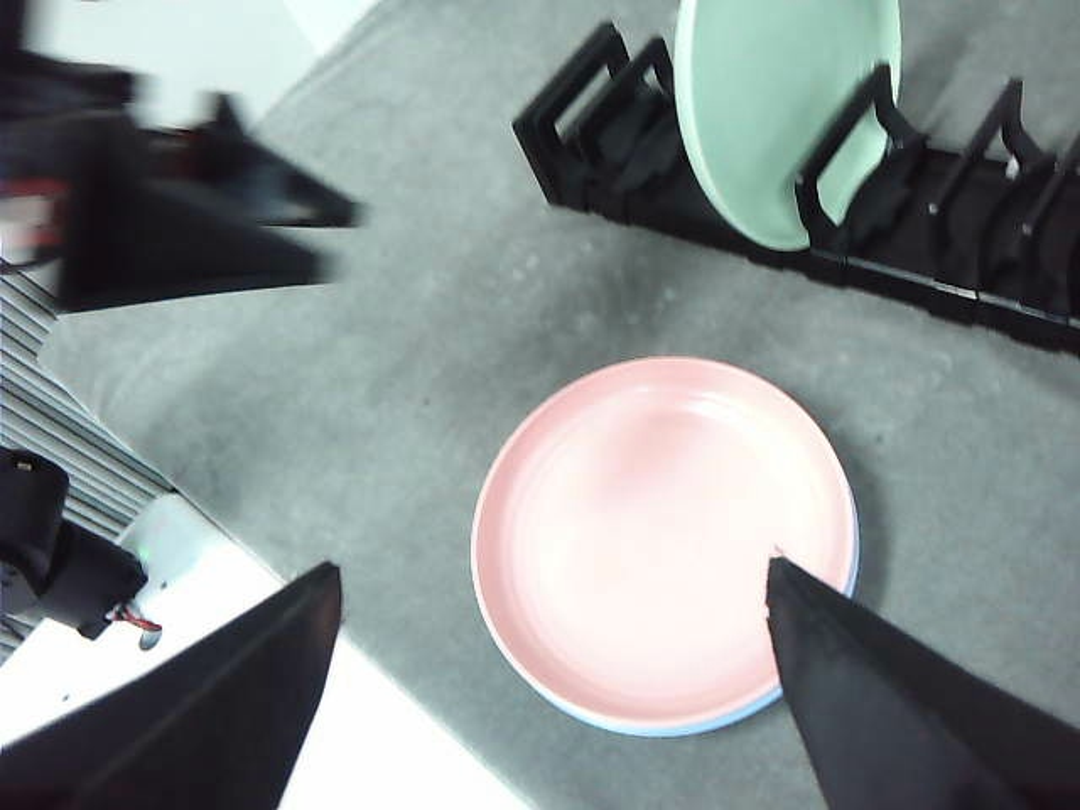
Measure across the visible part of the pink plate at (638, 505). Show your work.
Actual span ≈ 20.4 cm
Edge pixels: (551, 699), (770, 383)
Span in pixels = √((770 - 551)² + (699 - 383)²) = 384 px
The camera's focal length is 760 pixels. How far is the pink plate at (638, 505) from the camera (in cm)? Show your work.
Depth = focal length · actual span / span in pixels = 760 · 20.4 / 384 = 40.4 cm
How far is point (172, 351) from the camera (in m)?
0.692
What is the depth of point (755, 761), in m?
0.352
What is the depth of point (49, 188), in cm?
23.7
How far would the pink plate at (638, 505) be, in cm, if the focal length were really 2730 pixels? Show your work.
Depth = focal length · actual span / span in pixels = 2730 · 20.4 / 384 = 145.0 cm
